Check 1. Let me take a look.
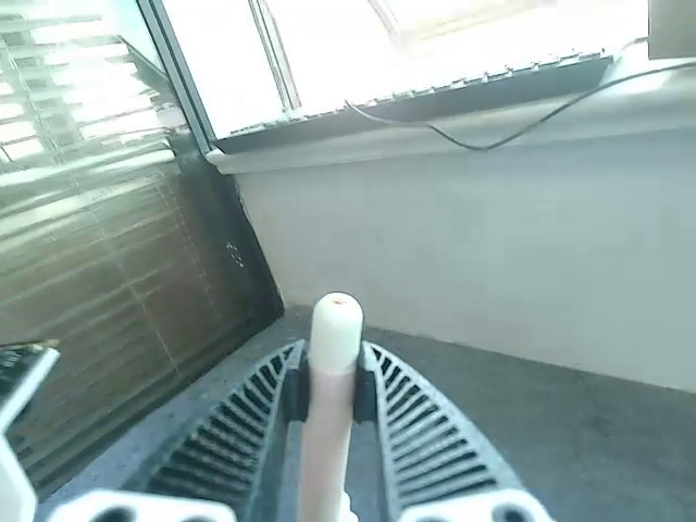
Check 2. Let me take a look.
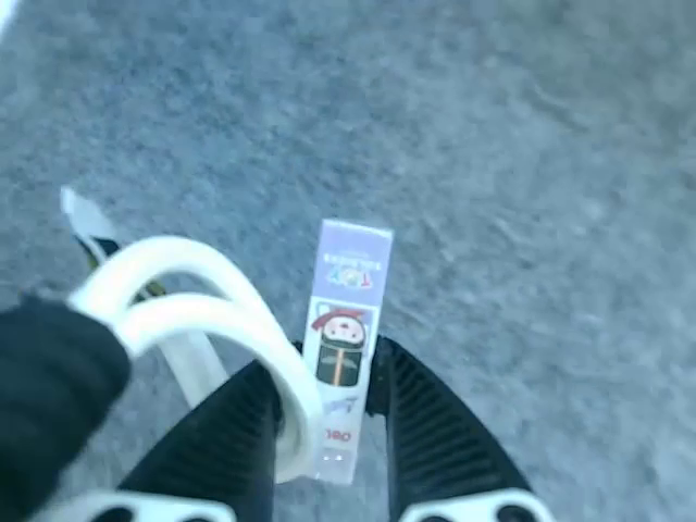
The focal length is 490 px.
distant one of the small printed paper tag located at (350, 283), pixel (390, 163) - pixel (390, 163)
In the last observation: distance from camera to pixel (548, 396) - 17.1 cm
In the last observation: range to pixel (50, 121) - 17.0 cm
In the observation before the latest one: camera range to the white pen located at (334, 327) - 12.1 cm
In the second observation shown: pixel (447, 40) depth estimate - 16.0 cm
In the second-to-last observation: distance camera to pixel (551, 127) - 36.9 cm
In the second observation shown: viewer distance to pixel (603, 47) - 15.7 cm
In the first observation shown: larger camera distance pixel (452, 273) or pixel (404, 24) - pixel (404, 24)
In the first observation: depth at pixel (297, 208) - 65.8 cm
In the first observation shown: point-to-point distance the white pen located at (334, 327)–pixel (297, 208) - 55.0 cm
